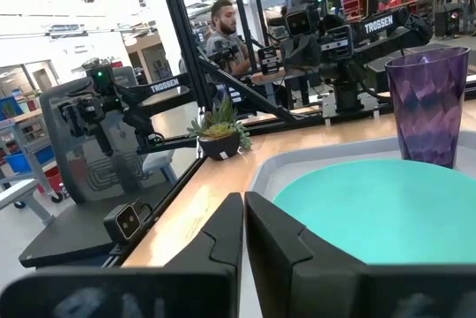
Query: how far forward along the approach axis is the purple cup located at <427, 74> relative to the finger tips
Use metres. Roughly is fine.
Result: 0.26 metres
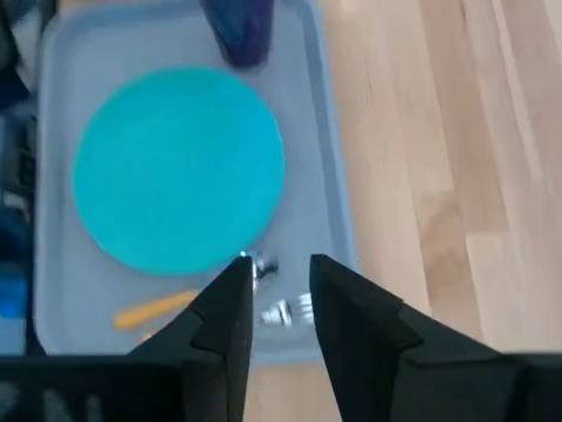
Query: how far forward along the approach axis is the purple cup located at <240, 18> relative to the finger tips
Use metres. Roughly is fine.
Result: 0.34 metres
